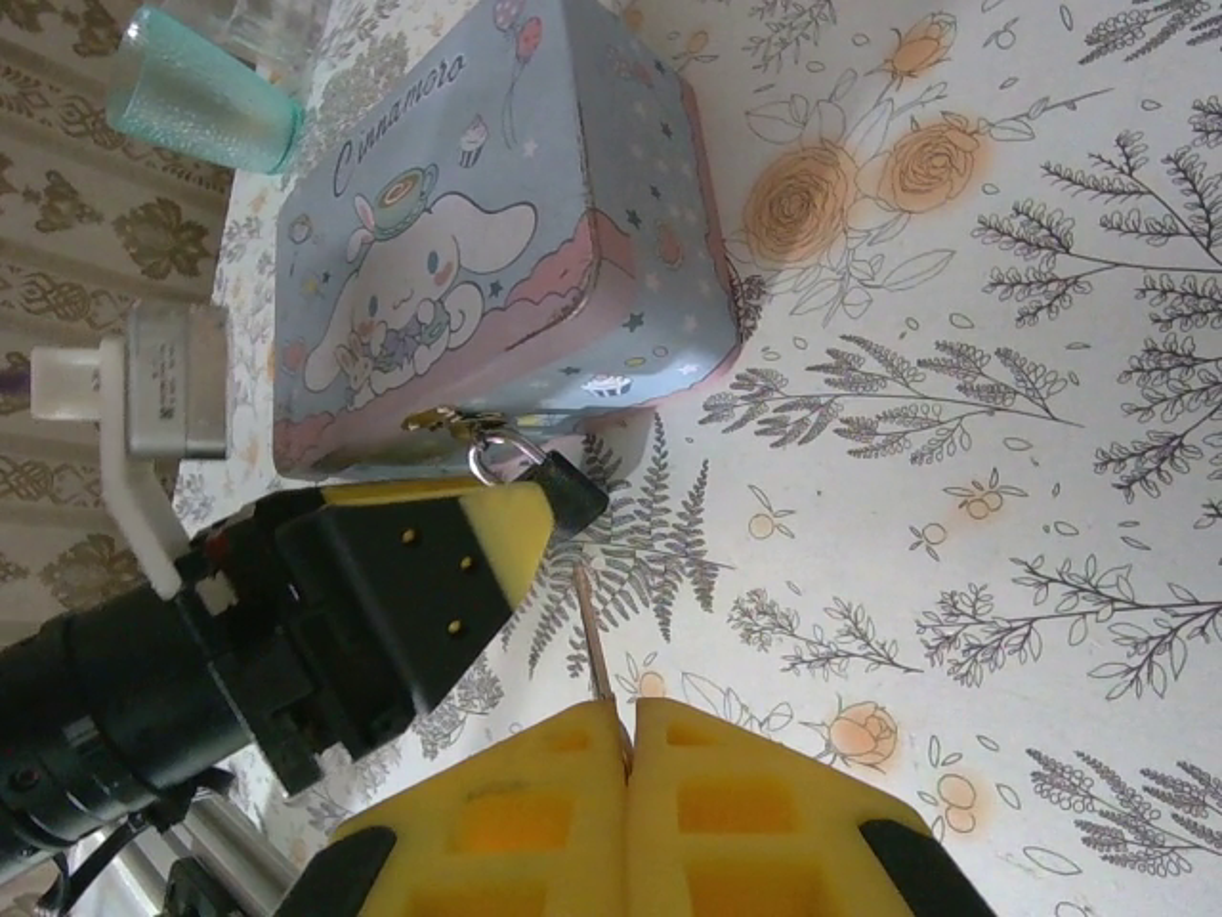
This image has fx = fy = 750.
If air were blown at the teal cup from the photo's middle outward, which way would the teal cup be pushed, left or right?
left

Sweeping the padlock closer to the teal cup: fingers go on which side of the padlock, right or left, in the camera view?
right

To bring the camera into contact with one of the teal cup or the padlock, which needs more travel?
the teal cup

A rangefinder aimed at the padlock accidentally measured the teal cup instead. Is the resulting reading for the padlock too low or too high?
too high

